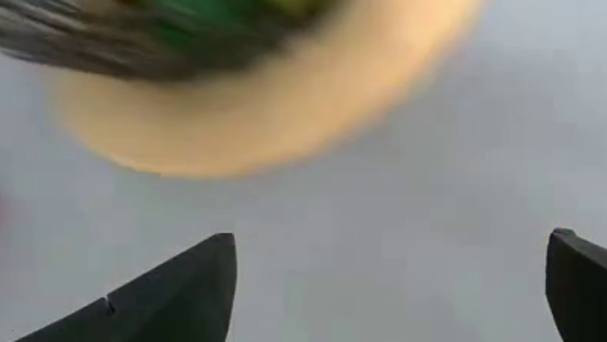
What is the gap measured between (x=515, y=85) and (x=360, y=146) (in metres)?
0.101

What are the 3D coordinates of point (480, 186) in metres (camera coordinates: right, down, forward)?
(0.099, 0.008, 0.269)

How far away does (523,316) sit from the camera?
0.756ft

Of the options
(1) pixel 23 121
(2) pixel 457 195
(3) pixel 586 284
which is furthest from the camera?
(1) pixel 23 121

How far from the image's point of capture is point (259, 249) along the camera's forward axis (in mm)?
305

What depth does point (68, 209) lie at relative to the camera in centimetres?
38.3

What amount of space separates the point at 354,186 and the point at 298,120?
0.217ft

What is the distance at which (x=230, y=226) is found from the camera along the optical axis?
0.321m

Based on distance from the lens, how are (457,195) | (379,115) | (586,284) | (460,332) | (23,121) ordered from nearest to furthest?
(586,284)
(460,332)
(457,195)
(379,115)
(23,121)

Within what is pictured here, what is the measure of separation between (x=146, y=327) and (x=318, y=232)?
0.748 ft

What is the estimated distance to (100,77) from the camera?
1.435 ft

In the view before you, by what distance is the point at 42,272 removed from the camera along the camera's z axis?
364 mm

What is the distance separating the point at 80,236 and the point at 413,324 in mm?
243

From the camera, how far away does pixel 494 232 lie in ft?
0.836

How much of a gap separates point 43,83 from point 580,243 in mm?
476

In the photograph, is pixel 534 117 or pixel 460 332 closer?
pixel 460 332

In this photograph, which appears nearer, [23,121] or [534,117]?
[534,117]

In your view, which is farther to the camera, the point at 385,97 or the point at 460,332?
the point at 385,97

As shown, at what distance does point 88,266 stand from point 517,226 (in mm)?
277

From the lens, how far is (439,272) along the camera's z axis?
0.842 feet

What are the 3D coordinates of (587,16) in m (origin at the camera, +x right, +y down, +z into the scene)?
(0.177, -0.096, 0.292)

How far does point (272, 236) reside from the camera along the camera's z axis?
30.6 cm

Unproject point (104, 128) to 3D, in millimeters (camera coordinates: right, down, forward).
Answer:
(-154, -34, 407)
